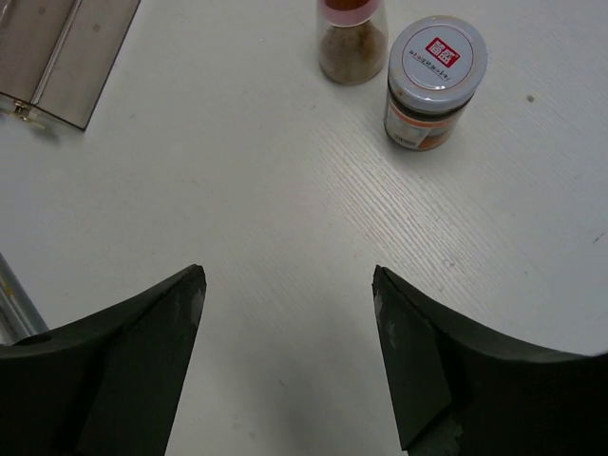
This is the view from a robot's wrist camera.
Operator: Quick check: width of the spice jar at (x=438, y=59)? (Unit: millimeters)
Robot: About 58 mm
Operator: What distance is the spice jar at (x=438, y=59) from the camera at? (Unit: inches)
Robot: About 9.3 in
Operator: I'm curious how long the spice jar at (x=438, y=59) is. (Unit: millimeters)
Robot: About 99 mm
